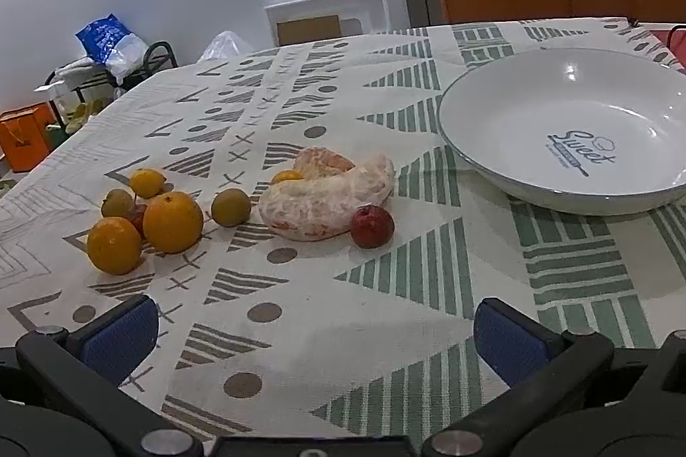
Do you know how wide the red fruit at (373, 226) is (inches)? 1
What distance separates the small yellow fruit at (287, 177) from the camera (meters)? 0.33
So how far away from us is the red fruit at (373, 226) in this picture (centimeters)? 28
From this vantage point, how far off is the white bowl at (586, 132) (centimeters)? 32
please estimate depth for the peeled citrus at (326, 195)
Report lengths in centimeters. 31
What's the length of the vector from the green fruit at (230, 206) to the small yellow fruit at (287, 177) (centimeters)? 4
